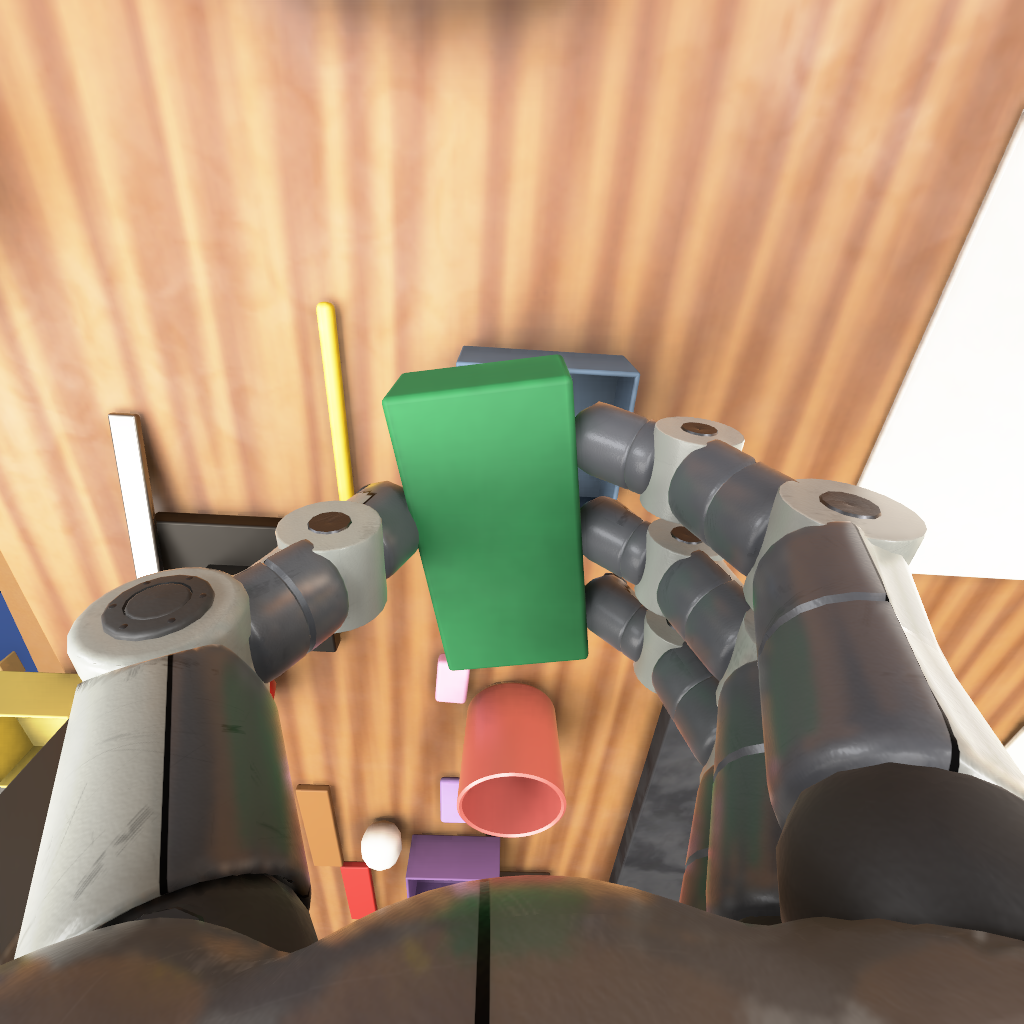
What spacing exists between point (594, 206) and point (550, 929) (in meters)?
0.311

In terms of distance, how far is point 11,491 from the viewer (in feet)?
1.161

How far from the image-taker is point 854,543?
0.246 ft

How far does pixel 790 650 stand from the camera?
6.4cm

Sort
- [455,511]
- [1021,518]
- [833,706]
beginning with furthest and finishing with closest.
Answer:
[1021,518], [455,511], [833,706]

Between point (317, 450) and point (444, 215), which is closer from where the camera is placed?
point (444, 215)

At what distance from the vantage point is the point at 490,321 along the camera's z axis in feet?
0.984

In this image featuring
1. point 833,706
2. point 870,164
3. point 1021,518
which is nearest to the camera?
point 833,706

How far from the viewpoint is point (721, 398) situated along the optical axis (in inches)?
12.74

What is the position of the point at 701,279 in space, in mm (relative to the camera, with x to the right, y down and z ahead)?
(110, -135, 289)

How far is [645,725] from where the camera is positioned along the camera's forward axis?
480 millimetres

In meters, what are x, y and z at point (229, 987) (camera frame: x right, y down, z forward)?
(-0.019, 0.032, 0.034)

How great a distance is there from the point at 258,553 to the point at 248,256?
196 mm

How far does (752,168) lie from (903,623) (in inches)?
11.39

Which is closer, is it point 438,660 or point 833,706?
point 833,706

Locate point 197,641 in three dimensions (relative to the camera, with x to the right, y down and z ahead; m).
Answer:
(-0.056, 0.023, 0.088)

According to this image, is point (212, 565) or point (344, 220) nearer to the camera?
point (344, 220)

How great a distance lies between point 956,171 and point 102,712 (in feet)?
1.348

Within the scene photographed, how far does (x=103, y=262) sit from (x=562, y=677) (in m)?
0.435

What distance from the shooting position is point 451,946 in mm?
29

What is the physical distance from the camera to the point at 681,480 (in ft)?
0.372

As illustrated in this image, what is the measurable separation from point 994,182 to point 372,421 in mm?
372

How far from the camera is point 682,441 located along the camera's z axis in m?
0.115
